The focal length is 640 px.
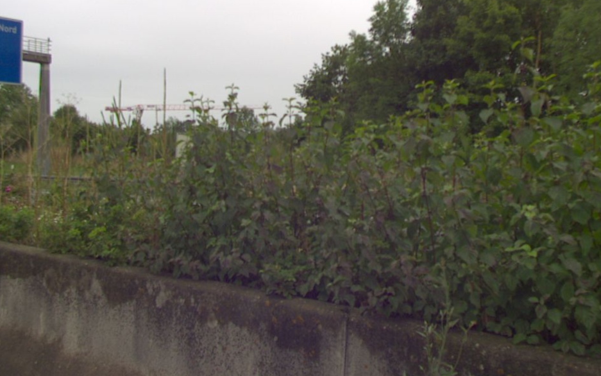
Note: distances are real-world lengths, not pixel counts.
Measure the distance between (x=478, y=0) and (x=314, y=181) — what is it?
32465 mm

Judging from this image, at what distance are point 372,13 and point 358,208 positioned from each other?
34.9 m

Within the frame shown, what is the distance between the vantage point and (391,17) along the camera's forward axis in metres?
35.1

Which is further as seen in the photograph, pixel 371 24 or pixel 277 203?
pixel 371 24

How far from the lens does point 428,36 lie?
3459cm

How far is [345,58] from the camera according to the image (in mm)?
42944

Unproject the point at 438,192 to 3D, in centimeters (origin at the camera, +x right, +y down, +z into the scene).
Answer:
(62, 1, 294)

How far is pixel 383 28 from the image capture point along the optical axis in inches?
1380

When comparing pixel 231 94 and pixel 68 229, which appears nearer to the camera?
pixel 231 94

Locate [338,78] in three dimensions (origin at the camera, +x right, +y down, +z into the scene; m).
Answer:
(2.54, -7.16, 42.75)

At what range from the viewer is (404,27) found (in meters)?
35.3

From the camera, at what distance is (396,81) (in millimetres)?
36518

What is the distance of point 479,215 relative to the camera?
323 centimetres

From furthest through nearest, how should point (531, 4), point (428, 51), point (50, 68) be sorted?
point (50, 68)
point (428, 51)
point (531, 4)

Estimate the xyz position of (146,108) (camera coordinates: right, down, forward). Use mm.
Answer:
(-1256, -628, 5123)

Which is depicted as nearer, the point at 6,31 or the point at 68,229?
the point at 68,229

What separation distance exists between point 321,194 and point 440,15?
108 ft

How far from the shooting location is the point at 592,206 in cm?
229

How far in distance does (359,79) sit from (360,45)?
6.09 ft

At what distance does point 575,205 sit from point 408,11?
35.7 m

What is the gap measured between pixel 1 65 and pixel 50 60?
148 inches

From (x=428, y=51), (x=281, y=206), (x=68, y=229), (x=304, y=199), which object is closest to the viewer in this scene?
(x=304, y=199)

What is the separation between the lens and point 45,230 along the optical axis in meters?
5.42
